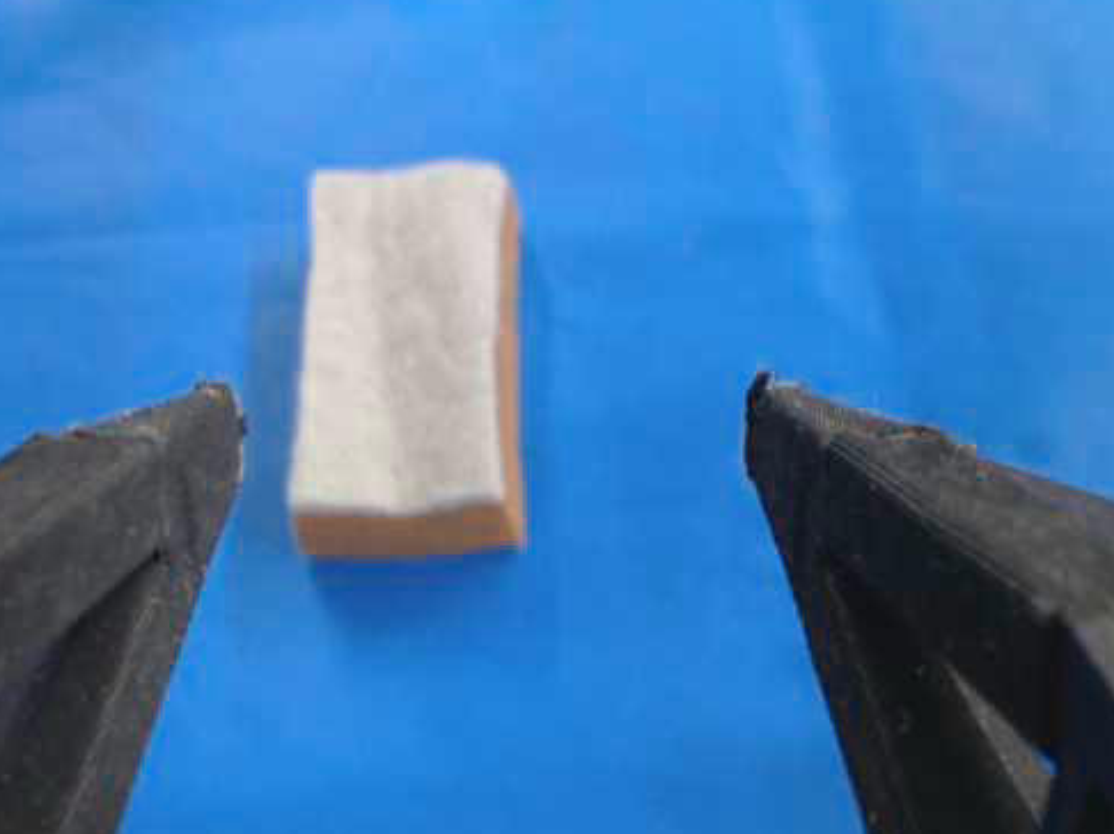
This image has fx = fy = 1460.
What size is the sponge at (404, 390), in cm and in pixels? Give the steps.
Actual size ~ 10.7 cm
Edges: (399, 171), (408, 556)
Size in the image = sqrt((408 - 399)**2 + (556 - 171)**2) = 385 px
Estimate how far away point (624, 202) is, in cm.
43.4
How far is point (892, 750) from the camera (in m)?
0.127
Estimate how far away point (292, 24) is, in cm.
49.1
